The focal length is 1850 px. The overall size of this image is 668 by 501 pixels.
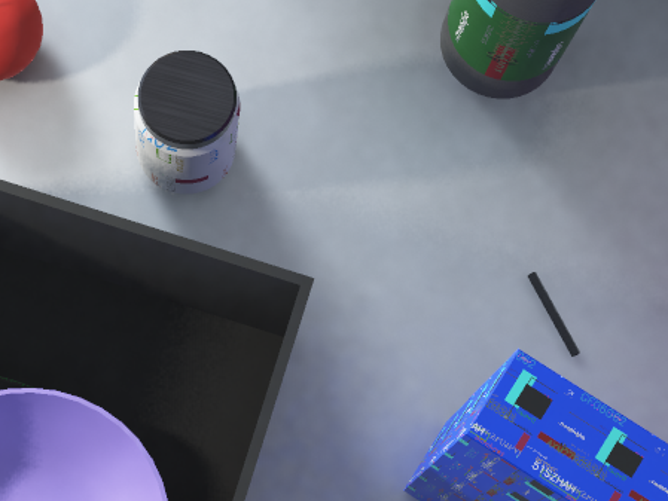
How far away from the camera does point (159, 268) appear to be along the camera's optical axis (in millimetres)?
1203

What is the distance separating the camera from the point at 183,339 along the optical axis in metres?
1.29

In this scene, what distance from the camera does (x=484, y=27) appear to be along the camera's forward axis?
124.3 centimetres

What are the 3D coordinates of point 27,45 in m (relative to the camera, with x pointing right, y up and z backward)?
(-0.213, 0.143, -1.278)

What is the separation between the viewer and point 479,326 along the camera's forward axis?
131.0 cm

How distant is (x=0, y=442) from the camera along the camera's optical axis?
1.16m

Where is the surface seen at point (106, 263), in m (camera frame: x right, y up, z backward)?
(-0.153, -0.009, -1.239)

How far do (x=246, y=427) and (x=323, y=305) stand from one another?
10.3 cm

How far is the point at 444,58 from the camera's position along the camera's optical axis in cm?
135.4

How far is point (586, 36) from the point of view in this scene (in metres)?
1.37

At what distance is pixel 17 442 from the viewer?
1.16m

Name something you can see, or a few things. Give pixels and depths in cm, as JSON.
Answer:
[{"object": "jar", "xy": [186, 122], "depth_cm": 120.3}]
